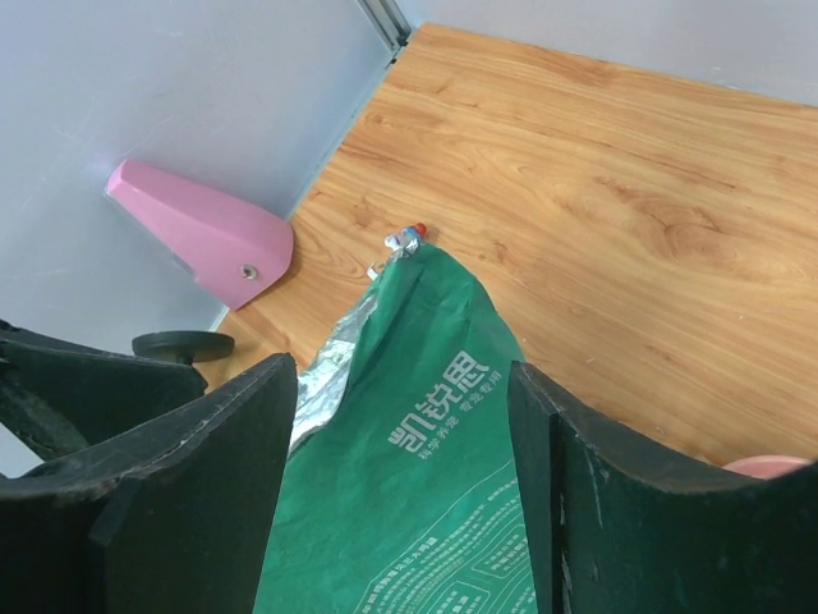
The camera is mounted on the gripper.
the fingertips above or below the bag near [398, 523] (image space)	above
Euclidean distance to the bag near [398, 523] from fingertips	7.7 cm
